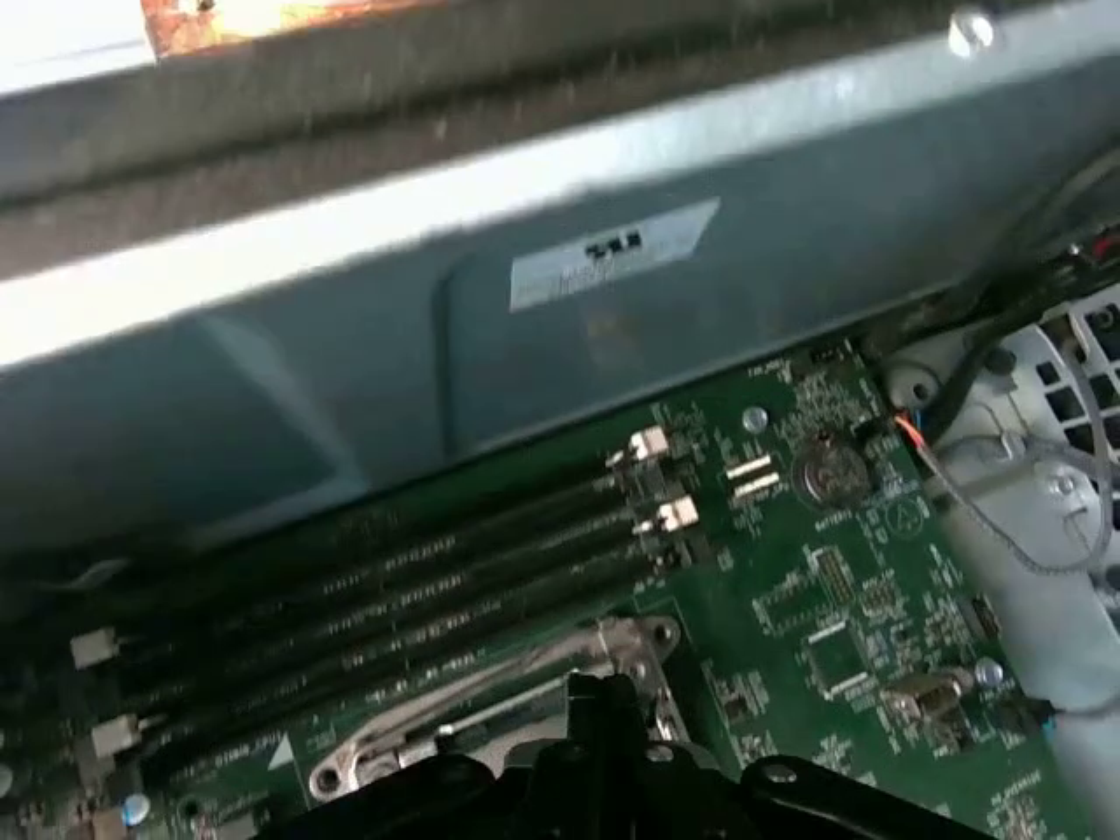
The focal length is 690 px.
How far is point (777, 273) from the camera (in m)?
0.138
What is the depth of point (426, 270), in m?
0.081
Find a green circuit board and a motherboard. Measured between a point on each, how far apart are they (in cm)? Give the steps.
Green circuit board: pixel (818, 602), depth ≈ 20.1 cm
Motherboard: pixel (725, 543), depth ≈ 20.2 cm
Difference in the image plane ≈ 3.2 cm
Depth difference = 20.2 − 20.1 = 0.1 cm
Distance = √(difference in the image plane² + depth difference²) = √(3.2² + 0.1²) = 3.2 cm
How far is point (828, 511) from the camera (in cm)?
20.8
